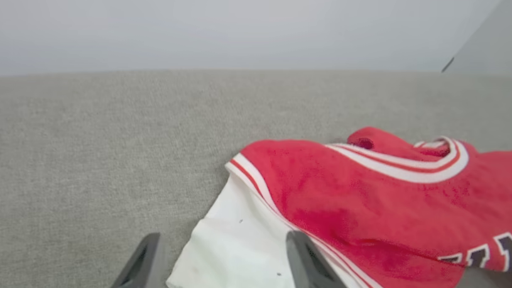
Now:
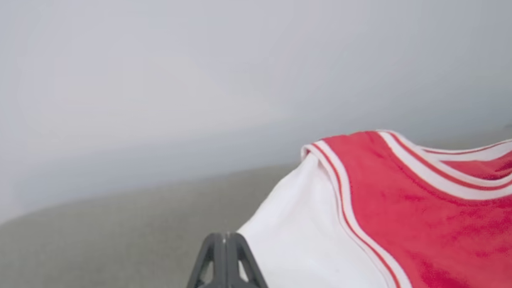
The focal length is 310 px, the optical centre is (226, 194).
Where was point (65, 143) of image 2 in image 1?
out of view
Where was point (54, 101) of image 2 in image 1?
out of view
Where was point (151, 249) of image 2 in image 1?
[23, 123]
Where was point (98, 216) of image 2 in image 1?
out of view
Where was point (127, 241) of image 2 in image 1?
out of view
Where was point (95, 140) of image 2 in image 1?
out of view
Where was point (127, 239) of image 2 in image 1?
out of view
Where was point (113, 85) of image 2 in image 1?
out of view
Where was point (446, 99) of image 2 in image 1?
[363, 9]
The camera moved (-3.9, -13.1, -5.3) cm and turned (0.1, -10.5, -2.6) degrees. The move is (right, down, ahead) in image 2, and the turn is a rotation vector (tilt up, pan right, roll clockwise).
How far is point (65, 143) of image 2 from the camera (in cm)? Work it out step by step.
In image 1: out of view, so can't triangulate
Estimated depth ≈ 42.7 cm
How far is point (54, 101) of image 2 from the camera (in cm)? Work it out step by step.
In image 1: out of view, so can't triangulate
Estimated depth ≈ 37.1 cm
